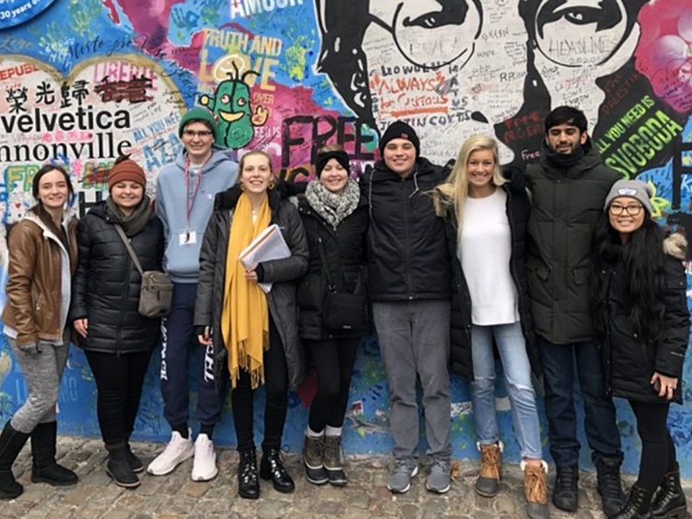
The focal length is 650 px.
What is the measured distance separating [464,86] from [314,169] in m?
1.11

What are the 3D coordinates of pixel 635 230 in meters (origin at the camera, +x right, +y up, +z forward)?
(1.49, 0.15, 3.39)

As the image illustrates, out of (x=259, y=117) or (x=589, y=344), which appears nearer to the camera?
(x=589, y=344)

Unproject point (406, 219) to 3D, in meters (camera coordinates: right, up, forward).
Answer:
(0.35, 0.23, 3.74)

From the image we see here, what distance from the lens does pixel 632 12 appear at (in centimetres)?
402

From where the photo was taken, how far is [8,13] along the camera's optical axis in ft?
14.9

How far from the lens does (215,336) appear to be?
3.82 m

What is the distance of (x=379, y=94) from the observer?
4263 millimetres

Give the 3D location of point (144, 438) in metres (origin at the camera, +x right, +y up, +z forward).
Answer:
(-1.46, -1.30, 4.67)

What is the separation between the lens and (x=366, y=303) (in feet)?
12.5

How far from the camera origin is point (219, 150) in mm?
4366

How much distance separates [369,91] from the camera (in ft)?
14.0

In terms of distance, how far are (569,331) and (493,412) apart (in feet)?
2.48

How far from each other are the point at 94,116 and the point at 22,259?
137cm

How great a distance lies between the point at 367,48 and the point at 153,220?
1777 millimetres

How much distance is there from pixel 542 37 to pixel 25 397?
4.38 metres

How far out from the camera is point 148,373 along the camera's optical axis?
4.61 meters

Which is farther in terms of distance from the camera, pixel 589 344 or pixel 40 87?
pixel 40 87

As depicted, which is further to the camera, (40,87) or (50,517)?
(40,87)

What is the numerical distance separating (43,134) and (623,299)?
395 centimetres

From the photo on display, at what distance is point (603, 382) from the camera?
12.3 feet
